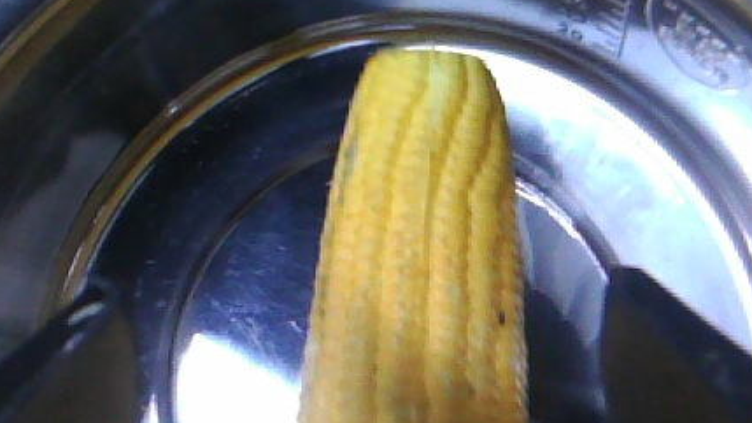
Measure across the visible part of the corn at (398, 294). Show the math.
Physical size ≈ 4.5 cm
Edges: (314, 294), (523, 294)
Size in the image = 523 − 314 = 209 px
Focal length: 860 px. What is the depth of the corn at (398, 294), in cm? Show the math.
Depth = focal length × physical size / size in the image = 860 × 4.5 / 209 = 18.5 cm
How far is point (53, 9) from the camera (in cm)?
19.8
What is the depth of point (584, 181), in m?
0.226
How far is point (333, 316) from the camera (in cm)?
17.6
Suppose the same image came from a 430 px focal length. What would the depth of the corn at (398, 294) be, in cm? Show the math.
Depth = focal length × physical size / size in the image = 430 × 4.5 / 209 = 9.3 cm
